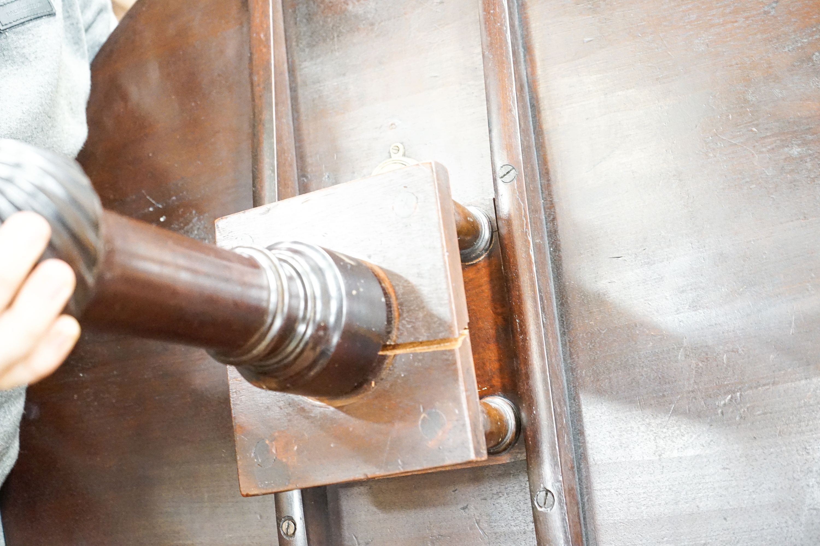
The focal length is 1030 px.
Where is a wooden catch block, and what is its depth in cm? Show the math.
Location: (418, 369)
Edges: (347, 480), (398, 170)
Size in the image = sqrt((398 - 347)^2 + (480 - 170)^2) = 314 px
True size: about 20.0 cm
Distance from the camera = focal length * true size / size in the image = 1030 * 20.0 / 314 = 65.6 cm
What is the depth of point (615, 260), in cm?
78.0
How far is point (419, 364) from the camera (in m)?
0.639
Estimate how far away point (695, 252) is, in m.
0.753
